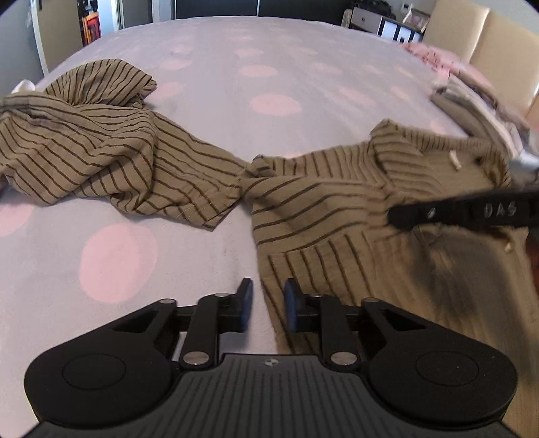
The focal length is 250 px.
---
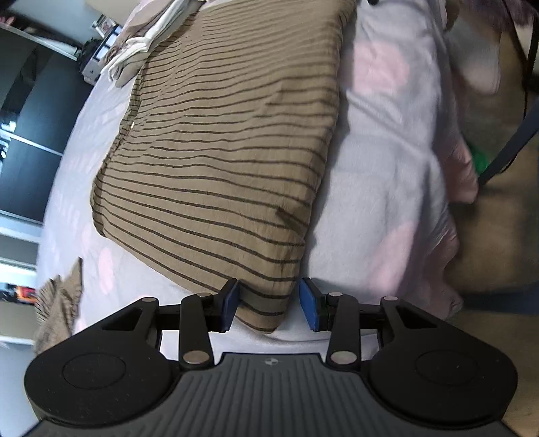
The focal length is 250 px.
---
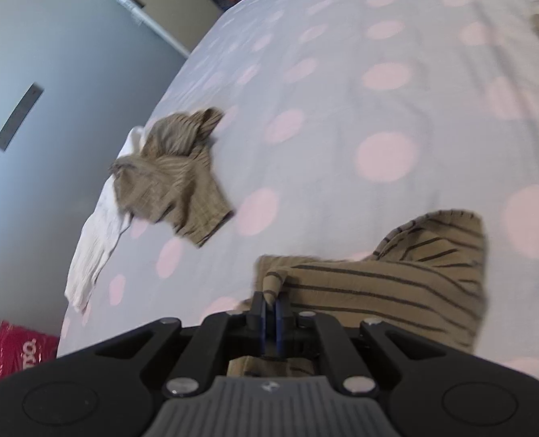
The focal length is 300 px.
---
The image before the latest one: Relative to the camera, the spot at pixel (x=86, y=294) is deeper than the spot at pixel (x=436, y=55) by 22.3cm.
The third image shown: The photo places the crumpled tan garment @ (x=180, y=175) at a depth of 50.5cm.
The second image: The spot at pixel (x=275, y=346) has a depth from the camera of 16.5cm.
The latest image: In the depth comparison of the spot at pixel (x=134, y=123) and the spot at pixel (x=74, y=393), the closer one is the spot at pixel (x=74, y=393).
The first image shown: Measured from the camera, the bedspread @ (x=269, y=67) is 43.0cm away.
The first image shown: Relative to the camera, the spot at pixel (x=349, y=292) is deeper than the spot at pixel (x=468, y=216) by 4.4cm.
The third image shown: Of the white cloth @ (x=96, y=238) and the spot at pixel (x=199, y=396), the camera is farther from the white cloth @ (x=96, y=238).
